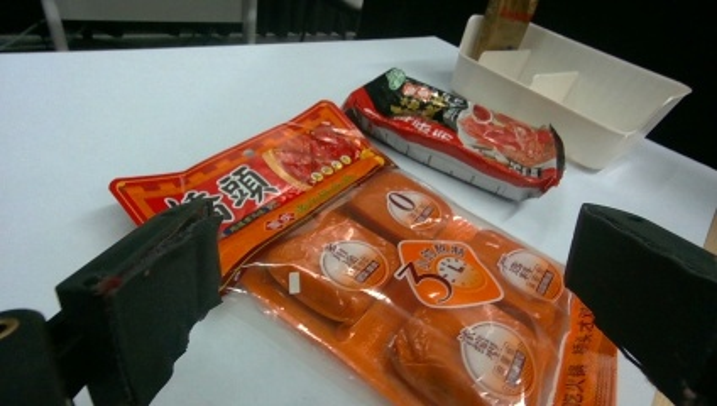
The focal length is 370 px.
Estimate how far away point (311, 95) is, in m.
0.39
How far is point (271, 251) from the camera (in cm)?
19.3
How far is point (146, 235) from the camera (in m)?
0.07
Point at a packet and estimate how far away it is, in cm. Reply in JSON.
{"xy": [501, 154], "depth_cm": 31.8}
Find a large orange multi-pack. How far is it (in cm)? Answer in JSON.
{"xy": [442, 308], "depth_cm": 17.8}
